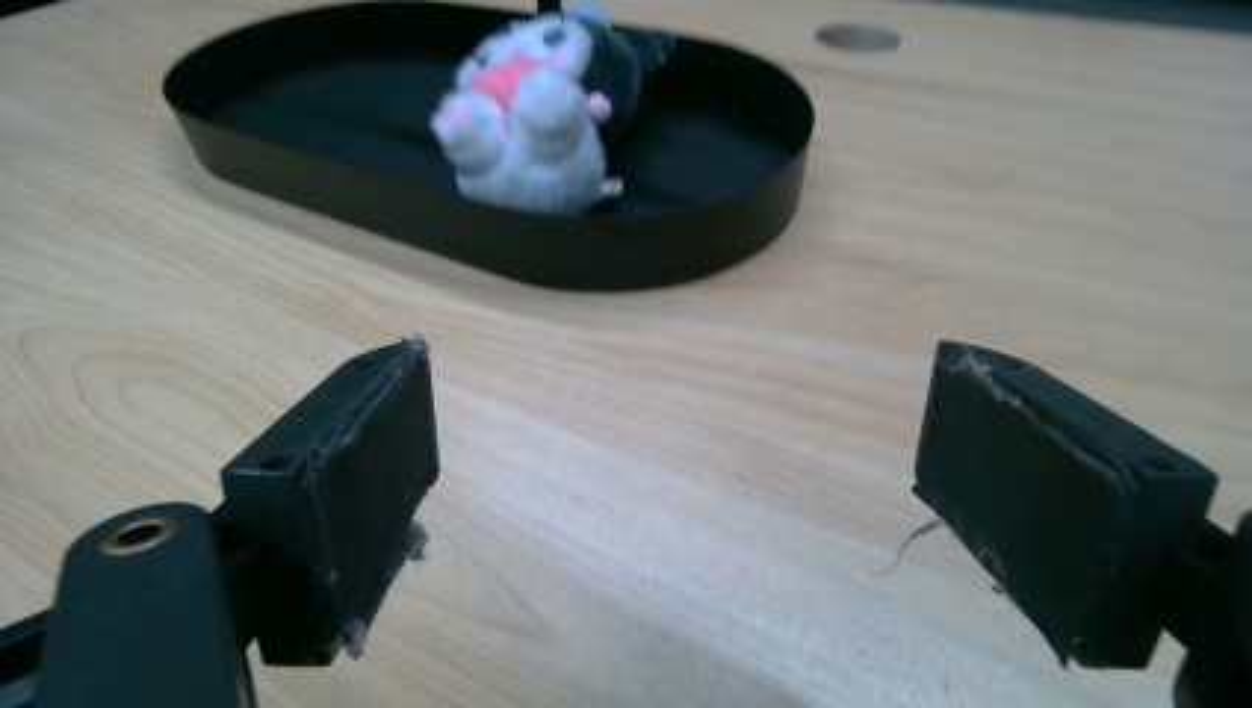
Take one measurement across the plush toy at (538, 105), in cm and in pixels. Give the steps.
Physical span ≈ 6.3 cm
Opposite edges: (460, 77), (618, 134)
Span in the image = √((618 − 460)² + (134 − 77)²) = 168 px
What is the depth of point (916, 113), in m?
0.305
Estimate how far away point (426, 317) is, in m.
0.208
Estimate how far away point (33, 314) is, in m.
0.214
